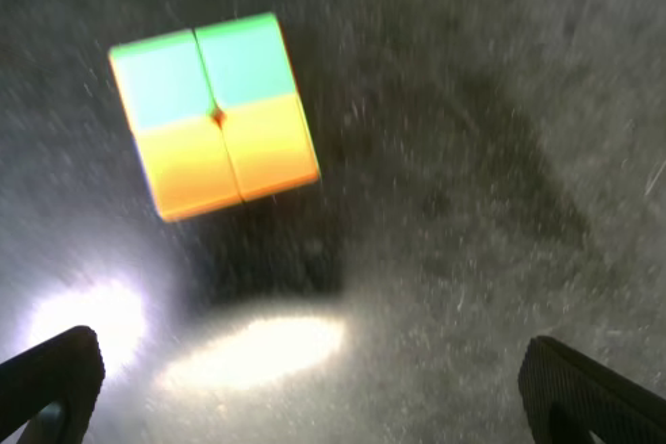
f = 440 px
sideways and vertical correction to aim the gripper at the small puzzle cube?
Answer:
0.032m to the left, 0.046m up
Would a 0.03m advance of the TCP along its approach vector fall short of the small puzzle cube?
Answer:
yep
